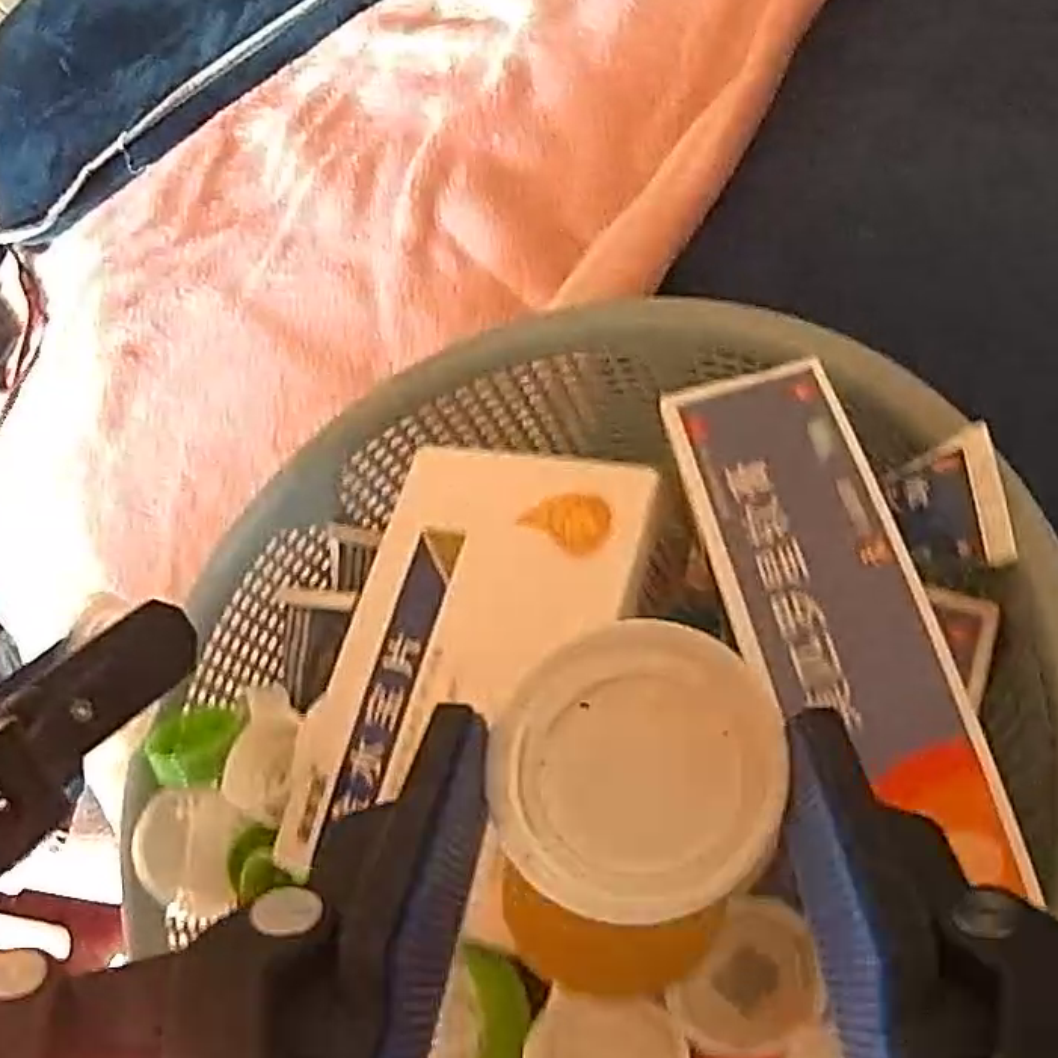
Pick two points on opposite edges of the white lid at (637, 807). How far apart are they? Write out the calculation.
True size ≈ 3.9 cm
Opposite edges: (637, 621), (637, 925)
Size in pixels = 925 − 621 = 304 px
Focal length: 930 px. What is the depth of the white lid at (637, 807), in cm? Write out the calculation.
Depth = focal length × true size ÷ size in pixels = 930 × 3.9 ÷ 304 = 11.9 cm
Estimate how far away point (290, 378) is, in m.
0.336
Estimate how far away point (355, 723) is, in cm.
17.0
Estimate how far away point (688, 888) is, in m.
0.106
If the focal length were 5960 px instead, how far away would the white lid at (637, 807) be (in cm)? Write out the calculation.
Depth = focal length × true size ÷ size in pixels = 5960 × 3.9 ÷ 304 = 76.5 cm
